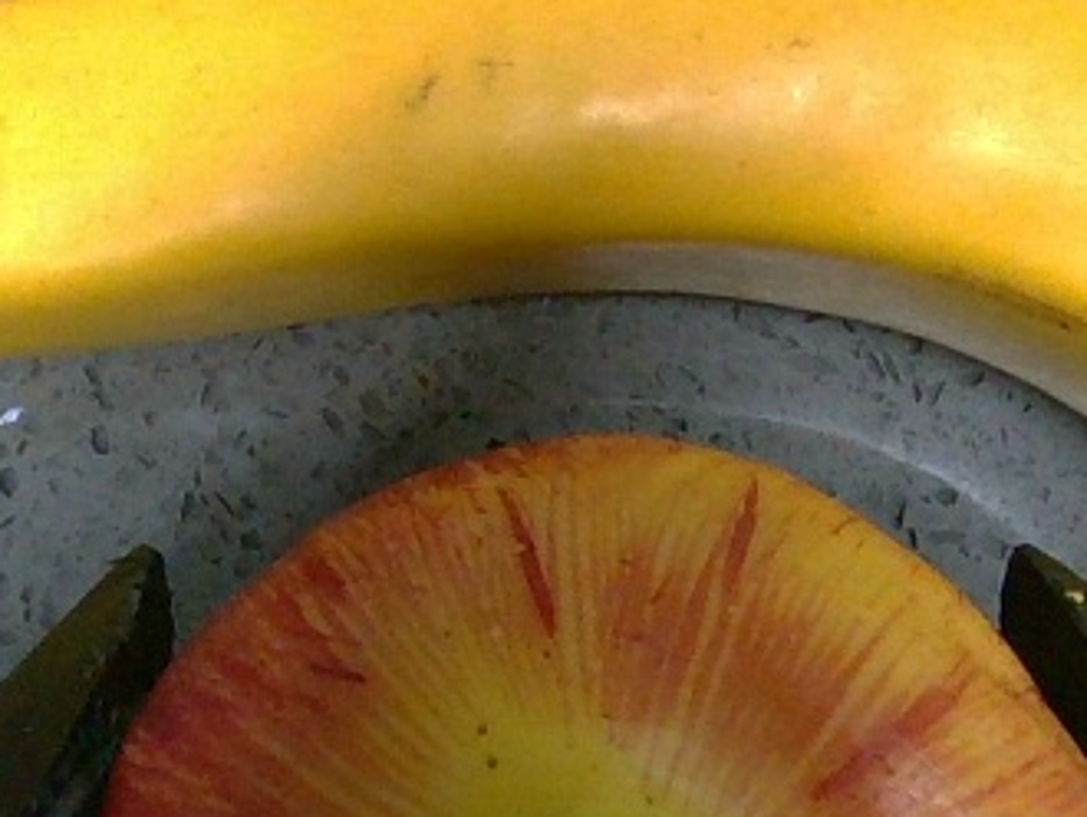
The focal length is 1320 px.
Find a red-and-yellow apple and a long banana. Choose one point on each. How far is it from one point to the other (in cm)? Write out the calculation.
Red-and-yellow apple: pixel (627, 779), depth ≈ 6.8 cm
Long banana: pixel (706, 133), depth ≈ 11.1 cm
Offset in the image plane ≈ 4.1 cm
Depth offset = 11.1 - 6.8 = 4.3 cm
Total distance = sqrt(offset in the image plane^2 + depth offset^2) = sqrt(4.1^2 + 4.3^2) = 5.9 cm
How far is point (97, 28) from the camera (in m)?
0.119
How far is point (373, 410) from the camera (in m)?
0.138
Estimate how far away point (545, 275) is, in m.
0.128
